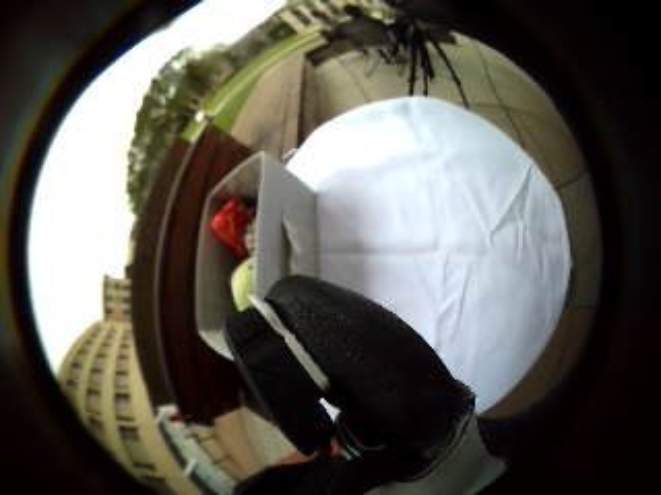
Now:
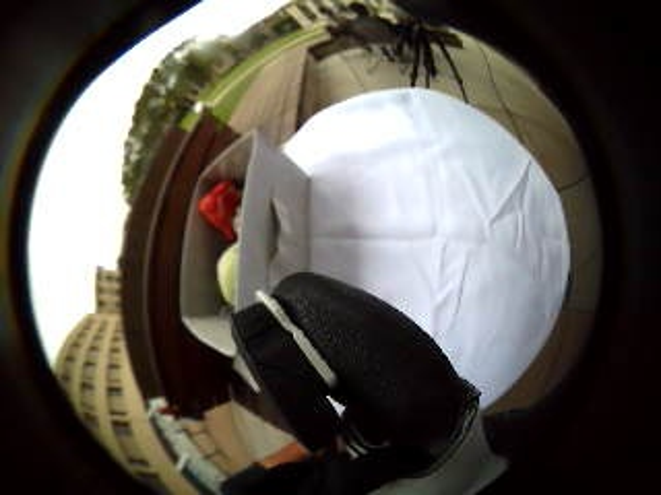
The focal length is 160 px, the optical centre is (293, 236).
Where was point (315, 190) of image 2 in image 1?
[322, 207]
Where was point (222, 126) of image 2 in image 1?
[224, 137]
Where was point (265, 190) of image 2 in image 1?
[275, 214]
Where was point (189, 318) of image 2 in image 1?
[204, 330]
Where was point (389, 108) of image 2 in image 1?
[390, 119]
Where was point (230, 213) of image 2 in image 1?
[241, 230]
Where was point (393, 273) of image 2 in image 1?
[398, 285]
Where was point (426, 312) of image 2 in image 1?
[429, 324]
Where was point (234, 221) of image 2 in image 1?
[245, 238]
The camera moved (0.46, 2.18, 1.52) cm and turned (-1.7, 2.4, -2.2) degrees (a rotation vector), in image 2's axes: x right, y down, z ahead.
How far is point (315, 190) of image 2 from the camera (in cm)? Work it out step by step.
Same point in image 1: (322, 207)
Lens distortion: small
With the camera's turn undone = (322, 207) rotated by (1.7, -2.4, 2.2) degrees = (316, 203)
Shift in y = 203 - 190 = 13 px
Pixels from centre = 203 - 236 = -33 px
Depth = (focal length × move down - pixels from centre × move ahead) / shift = (160 × 2.18 - (-33) × 1.52) / 13 = (348.8 - (-50.16)) / 13 = 398.96 / 13 = 30.7 cm
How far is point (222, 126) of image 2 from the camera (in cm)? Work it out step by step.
Same point in image 1: (224, 137)
Lens distortion: too large to triangulate
Estimated depth ≈ 121.7 cm
